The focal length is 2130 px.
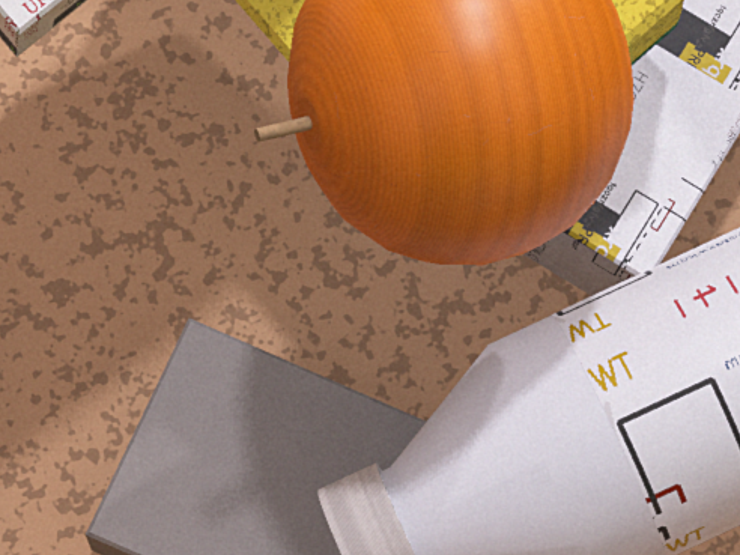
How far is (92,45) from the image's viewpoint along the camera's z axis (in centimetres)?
50.2

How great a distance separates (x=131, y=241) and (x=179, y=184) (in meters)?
0.018

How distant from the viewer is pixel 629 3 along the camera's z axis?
42.5 centimetres

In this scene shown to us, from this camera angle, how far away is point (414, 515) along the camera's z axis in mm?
417

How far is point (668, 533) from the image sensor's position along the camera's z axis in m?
0.411

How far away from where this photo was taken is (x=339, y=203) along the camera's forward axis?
0.389m

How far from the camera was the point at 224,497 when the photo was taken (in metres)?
0.451

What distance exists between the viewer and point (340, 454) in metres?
0.455

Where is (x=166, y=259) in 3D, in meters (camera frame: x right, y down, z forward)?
(-0.047, -0.004, 0.489)

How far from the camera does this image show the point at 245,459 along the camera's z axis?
0.454 meters

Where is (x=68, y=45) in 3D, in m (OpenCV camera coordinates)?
(-0.071, -0.054, 0.502)

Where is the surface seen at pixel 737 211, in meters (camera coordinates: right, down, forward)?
(0.087, -0.016, 0.501)

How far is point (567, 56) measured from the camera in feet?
1.205
